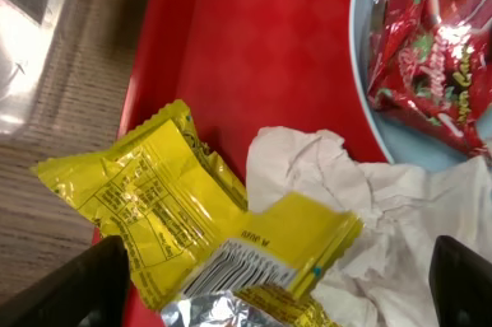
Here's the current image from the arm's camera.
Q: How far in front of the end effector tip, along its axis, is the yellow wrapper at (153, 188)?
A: Estimated 1.7 in.
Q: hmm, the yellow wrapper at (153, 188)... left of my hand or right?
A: Should be left.
